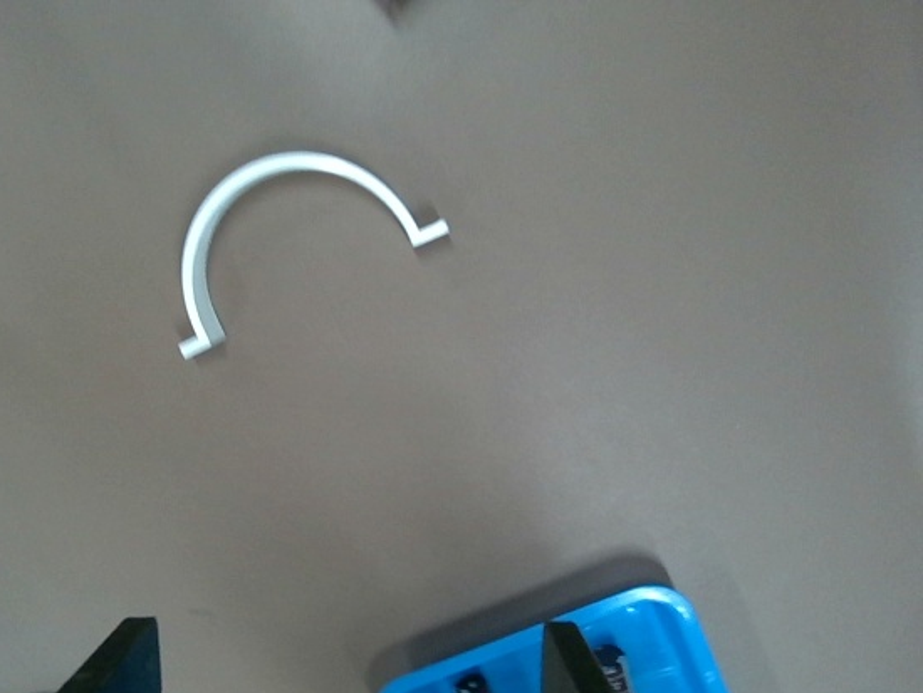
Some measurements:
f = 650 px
The gap between the jaw tips and the white curved bracket is about 33.3 cm.
